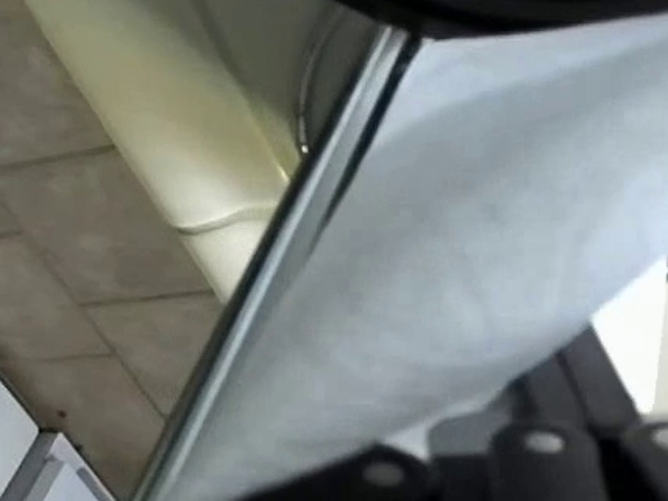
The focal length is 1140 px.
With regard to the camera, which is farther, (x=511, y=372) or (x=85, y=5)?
(x=85, y=5)

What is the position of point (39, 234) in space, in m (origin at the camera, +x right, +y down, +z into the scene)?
(-0.499, -0.026, 1.941)

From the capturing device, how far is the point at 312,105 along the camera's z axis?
32.6 centimetres

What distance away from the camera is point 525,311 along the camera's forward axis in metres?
0.157

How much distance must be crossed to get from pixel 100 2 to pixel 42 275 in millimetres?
1768

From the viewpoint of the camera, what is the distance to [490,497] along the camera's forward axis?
0.118m

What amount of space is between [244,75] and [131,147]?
4.9cm

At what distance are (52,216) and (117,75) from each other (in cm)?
161.7

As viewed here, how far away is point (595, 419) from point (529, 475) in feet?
0.062

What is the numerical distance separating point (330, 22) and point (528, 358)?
6.83 inches

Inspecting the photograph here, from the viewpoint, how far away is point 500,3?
226mm

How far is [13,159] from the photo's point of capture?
183.1 cm

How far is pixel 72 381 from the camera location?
2225mm

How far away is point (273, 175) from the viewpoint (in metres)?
0.347

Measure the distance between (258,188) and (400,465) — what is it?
0.775 ft

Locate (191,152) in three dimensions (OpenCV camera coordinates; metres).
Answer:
(-0.043, -0.030, 0.348)

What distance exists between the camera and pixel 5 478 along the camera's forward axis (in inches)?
88.09

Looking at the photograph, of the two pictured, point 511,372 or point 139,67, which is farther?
point 139,67

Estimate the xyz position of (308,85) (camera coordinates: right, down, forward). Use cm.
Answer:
(-0.7, -4.6, 32.1)

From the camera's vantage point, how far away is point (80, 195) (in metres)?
1.842
